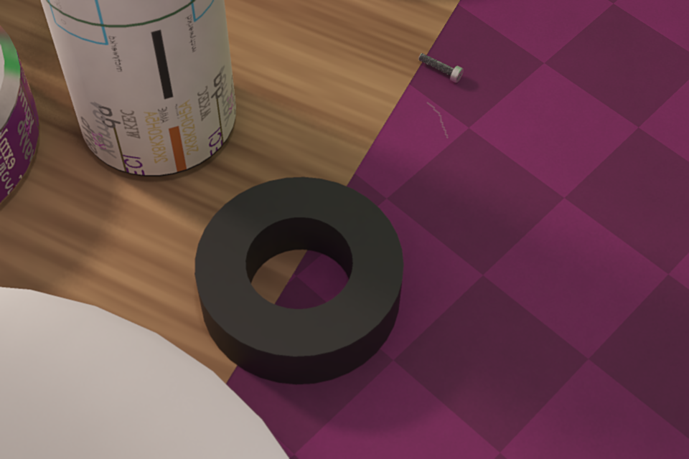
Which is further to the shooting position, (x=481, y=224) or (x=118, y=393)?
(x=481, y=224)

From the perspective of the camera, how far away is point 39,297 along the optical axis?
12.61 inches

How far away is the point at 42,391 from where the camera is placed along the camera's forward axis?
0.308 m

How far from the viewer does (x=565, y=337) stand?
0.332m

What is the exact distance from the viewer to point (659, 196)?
0.360 m

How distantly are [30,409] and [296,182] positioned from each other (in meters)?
0.104

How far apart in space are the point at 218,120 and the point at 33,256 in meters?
0.073

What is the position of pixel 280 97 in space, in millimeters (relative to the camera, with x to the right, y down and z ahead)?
(-22, -46, 381)

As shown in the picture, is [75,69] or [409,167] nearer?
[75,69]

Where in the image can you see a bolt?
(443,67)

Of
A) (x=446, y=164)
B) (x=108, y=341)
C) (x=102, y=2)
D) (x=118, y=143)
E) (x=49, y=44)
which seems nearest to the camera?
(x=102, y=2)

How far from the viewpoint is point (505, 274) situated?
34.3 cm

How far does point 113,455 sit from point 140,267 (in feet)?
0.219

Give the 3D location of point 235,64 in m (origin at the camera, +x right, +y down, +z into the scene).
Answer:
(-0.039, -0.059, 0.389)

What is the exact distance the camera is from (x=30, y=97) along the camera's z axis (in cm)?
35.7

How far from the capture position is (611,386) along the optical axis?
0.323 meters

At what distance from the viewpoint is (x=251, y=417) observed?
301 millimetres
